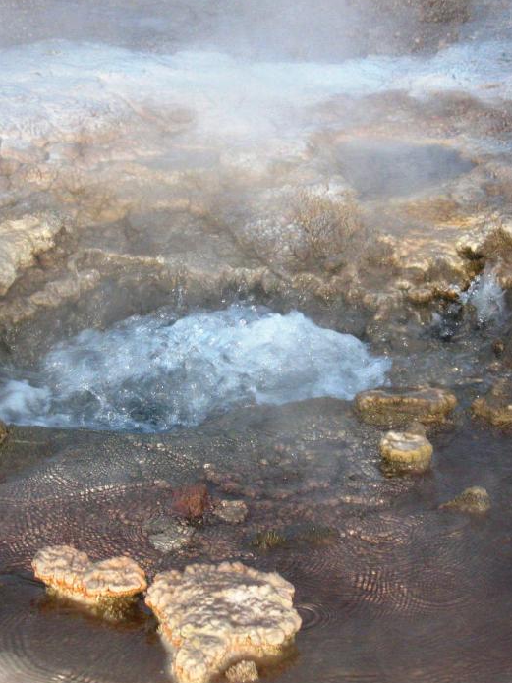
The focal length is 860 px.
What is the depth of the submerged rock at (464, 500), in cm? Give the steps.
Edges: (442, 506), (489, 508)
True size ≈ 14.8 cm
Size in pixels = √((489 - 442)² + (508 - 506)²) = 47 px
Distance = focal length × true size / size in pixels = 860 × 14.8 / 47 = 270.8 cm
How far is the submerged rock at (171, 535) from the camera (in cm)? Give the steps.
Edges: (144, 532), (193, 532)
True size ≈ 14.9 cm
Size in pixels = 193 - 144 = 49 px
Distance = focal length × true size / size in pixels = 860 × 14.9 / 49 = 261.5 cm
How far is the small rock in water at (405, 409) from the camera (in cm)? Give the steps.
Edges: (354, 409), (457, 403)
True size ≈ 37.9 cm
Size in pixels = √((457 - 354)² + (409 - 403)²) = 103 px
Distance = focal length × true size / size in pixels = 860 × 37.9 / 103 = 316.4 cm
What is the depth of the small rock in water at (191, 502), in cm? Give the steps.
Edges: (195, 482), (195, 522)
True size ≈ 12.4 cm
Size in pixels = 522 - 482 = 40 px
Distance = focal length × true size / size in pixels = 860 × 12.4 / 40 = 266.6 cm
